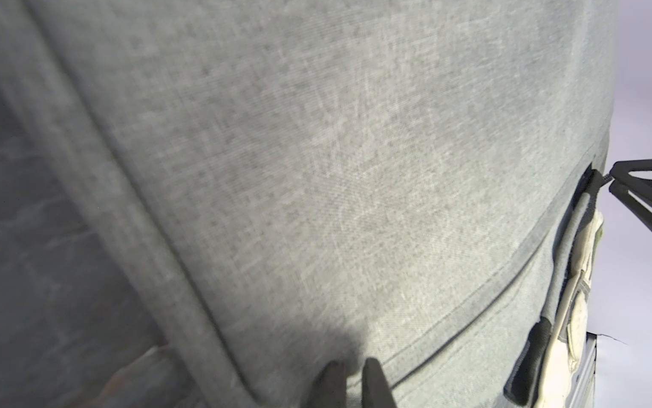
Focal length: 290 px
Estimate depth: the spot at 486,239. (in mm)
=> Maybe 123 mm.
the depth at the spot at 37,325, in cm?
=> I'd estimate 6.2 cm.
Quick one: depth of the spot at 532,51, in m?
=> Estimated at 0.121 m.
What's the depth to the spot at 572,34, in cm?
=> Maybe 14.9 cm.
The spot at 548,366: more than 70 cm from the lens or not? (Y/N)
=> N
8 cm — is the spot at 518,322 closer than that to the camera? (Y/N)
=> N
